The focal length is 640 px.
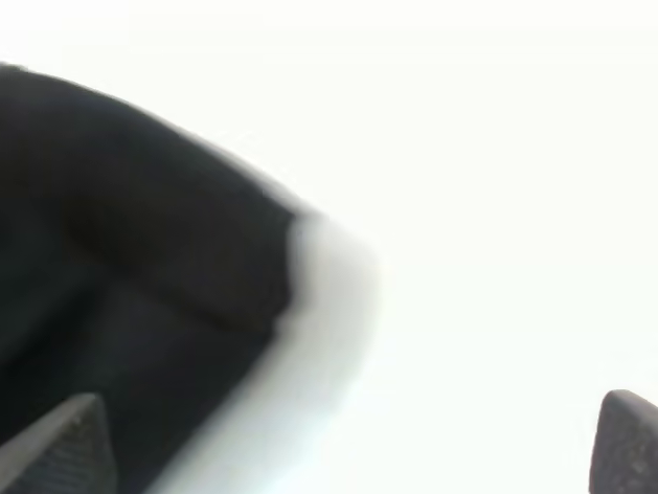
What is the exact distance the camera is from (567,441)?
0.777ft

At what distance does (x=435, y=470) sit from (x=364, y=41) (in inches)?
6.80

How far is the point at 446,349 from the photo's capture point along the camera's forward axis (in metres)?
0.247

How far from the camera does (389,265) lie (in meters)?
0.254

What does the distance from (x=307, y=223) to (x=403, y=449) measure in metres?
0.097

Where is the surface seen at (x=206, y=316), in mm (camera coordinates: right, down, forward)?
(-50, 29, 263)

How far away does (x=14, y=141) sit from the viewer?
25.3 centimetres

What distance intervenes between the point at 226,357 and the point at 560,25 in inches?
7.33

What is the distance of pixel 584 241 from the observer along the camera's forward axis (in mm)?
242

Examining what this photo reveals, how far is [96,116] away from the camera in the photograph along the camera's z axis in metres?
0.258

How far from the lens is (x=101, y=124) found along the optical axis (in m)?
0.258

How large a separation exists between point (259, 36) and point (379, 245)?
104 mm

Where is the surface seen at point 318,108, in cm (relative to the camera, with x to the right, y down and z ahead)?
(-0.4, -5.8, 26.7)

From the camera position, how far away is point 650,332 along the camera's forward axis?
236mm

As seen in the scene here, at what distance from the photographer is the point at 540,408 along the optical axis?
24.0cm

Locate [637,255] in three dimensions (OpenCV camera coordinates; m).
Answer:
(0.114, 0.003, 0.238)

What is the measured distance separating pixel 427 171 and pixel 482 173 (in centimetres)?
2.1

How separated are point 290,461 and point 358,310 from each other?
0.066 meters
